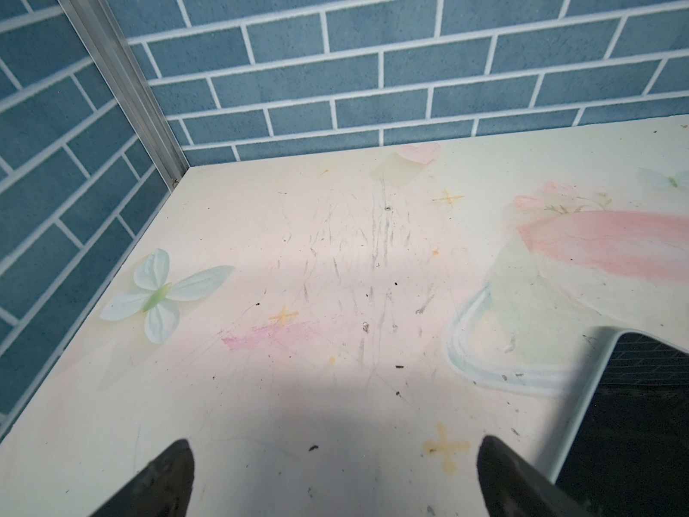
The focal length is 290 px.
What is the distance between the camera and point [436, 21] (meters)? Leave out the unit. 0.338
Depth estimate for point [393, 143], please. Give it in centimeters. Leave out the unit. 42.6
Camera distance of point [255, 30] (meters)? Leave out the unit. 0.348
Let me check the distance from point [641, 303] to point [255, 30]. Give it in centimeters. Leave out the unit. 43.2
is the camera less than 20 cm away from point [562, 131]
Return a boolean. False
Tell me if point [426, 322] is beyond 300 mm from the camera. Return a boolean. False
